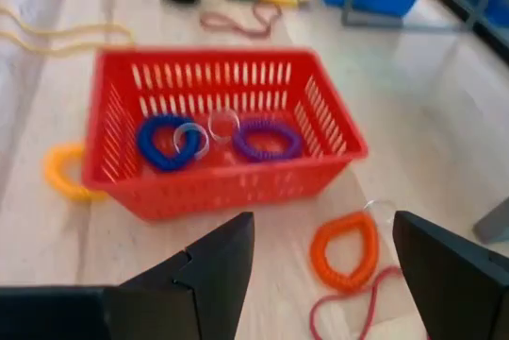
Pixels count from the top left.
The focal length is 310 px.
Should the TCP slide left or right to align with the yellow coil @ column 60, row 172?
=> Left
How much does the wrist need to advance for the fingertips to be even with the yellow coil @ column 60, row 172 in cm?
=> About 9.1 cm
